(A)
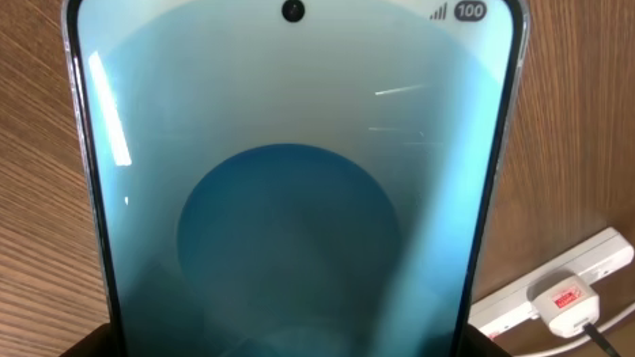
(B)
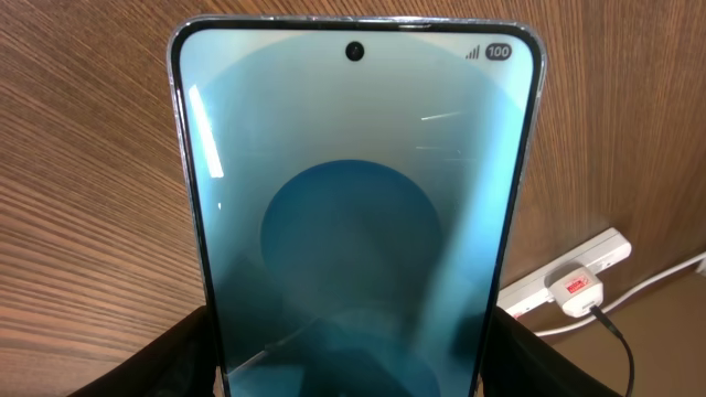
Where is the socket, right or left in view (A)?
right
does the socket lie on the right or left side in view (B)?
right
